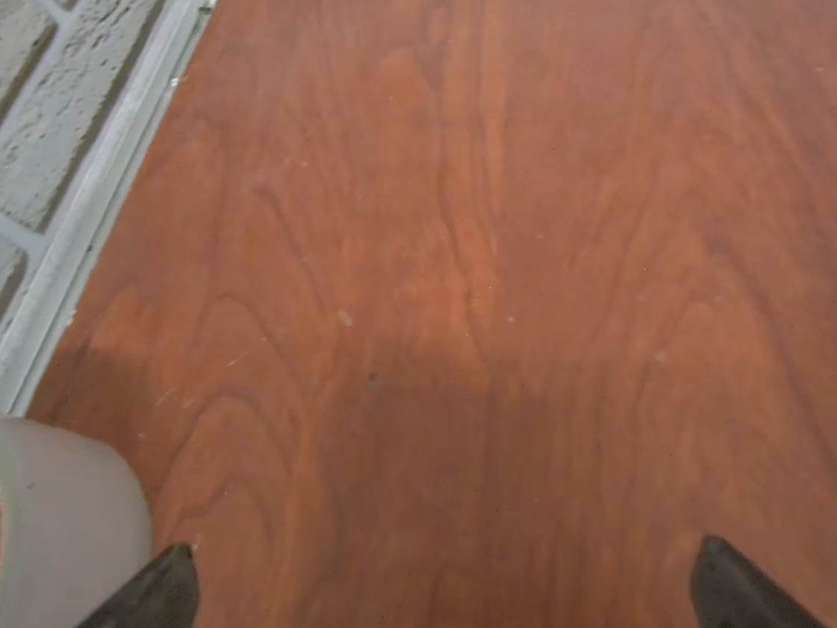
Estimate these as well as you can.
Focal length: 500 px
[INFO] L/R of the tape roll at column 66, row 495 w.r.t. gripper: left
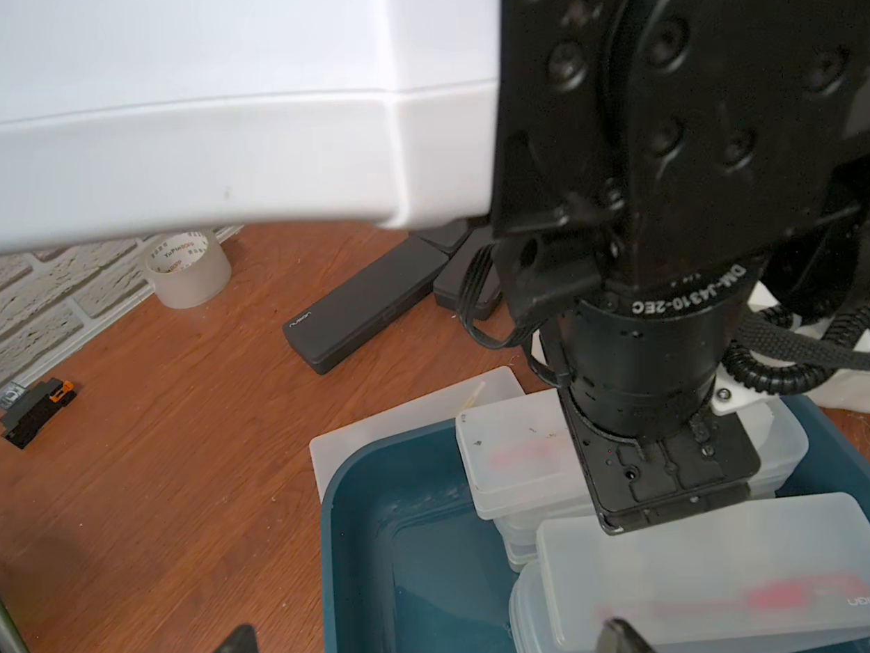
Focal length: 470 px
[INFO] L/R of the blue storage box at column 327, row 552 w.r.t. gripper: left
